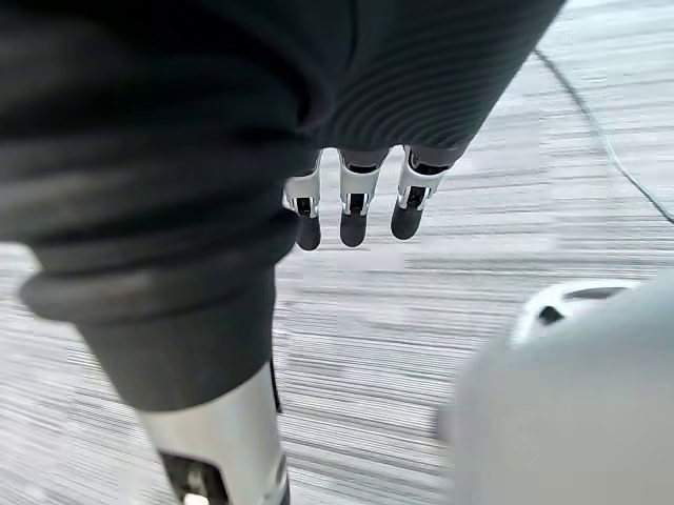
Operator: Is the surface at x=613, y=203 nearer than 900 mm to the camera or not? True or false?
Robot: True
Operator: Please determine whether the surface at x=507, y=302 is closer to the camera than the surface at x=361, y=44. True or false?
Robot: False
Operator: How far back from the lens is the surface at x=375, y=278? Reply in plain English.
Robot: Close to 585 mm.
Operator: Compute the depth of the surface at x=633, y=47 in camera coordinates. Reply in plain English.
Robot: Roughly 548 mm from the viewpoint.
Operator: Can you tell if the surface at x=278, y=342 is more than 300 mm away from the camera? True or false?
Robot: True
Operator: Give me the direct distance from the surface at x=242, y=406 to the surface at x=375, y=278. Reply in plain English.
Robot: Roughly 531 mm in a straight line.
